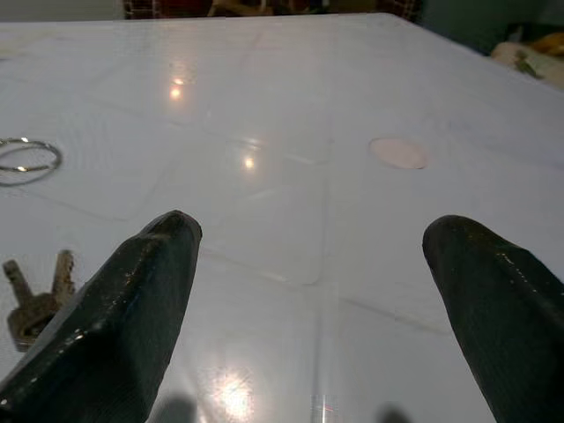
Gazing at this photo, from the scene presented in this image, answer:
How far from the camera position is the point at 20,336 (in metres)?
0.141

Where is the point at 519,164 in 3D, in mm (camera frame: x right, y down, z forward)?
(198, -34, 293)

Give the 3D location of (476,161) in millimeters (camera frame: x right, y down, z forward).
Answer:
(159, -36, 289)

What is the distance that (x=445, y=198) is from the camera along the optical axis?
0.804 ft

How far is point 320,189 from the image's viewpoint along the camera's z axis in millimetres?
239

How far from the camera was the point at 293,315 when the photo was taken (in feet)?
0.537

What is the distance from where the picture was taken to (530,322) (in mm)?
64

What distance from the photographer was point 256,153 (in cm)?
26.4

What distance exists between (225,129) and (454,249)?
0.740 ft

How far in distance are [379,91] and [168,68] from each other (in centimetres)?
22.3

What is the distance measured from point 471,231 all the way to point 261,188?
6.27 inches

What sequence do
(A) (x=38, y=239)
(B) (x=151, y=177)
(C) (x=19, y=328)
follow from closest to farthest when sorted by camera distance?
(C) (x=19, y=328) < (A) (x=38, y=239) < (B) (x=151, y=177)

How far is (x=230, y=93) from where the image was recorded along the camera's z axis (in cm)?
33.8

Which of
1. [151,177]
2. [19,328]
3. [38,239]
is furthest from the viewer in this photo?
[151,177]

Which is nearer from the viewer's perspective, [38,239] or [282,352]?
[282,352]

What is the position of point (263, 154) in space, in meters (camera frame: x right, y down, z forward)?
(-0.012, -0.038, 0.264)

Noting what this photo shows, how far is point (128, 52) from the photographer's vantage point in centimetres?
39.1

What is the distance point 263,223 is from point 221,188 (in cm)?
4.1

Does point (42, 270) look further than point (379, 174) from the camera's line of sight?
No

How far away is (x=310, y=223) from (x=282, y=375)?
0.093 meters

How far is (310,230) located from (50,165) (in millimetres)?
169

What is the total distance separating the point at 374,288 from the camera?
179 mm

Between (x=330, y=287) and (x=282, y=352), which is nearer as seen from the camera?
(x=282, y=352)
